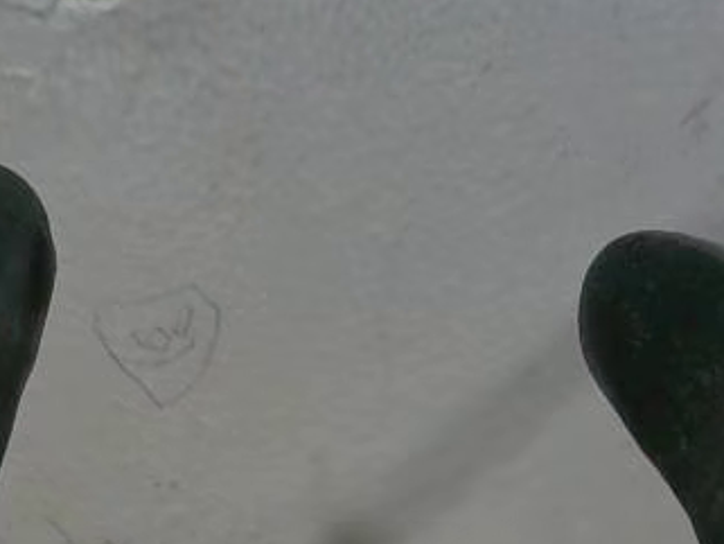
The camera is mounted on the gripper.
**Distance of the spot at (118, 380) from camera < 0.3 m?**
Yes.

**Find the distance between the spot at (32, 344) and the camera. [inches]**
3.7

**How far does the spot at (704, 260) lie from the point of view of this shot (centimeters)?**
9.2

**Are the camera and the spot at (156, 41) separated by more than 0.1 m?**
Yes.

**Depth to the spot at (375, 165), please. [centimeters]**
19.8

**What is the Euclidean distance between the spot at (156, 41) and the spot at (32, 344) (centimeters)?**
8.2

